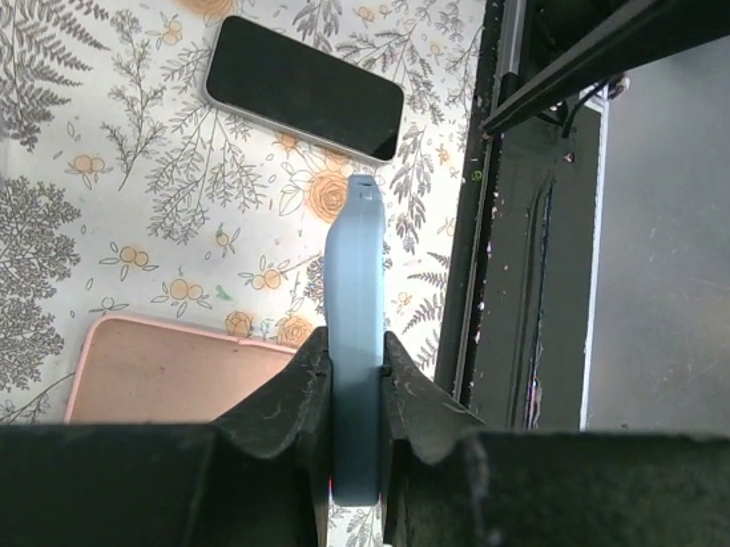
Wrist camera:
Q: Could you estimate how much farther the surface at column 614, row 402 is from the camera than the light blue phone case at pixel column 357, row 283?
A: 36.6 centimeters.
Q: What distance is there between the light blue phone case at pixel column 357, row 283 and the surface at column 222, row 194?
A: 26.0 centimeters.
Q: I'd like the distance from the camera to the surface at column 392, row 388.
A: 9.9 centimeters.
